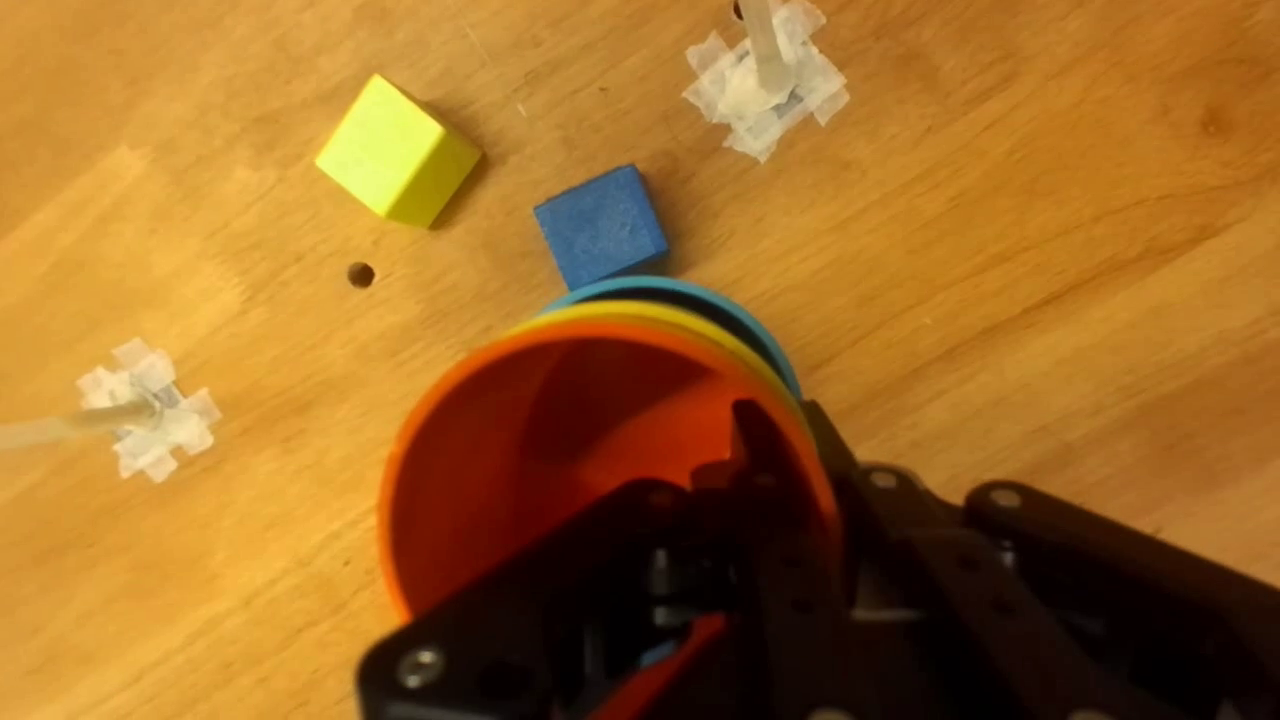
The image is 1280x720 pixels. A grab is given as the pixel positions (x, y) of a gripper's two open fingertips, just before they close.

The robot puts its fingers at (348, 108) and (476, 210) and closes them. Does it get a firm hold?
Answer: Yes

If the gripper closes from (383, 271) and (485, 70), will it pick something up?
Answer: Yes

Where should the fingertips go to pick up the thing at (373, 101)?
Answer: [[324, 114], [495, 212]]

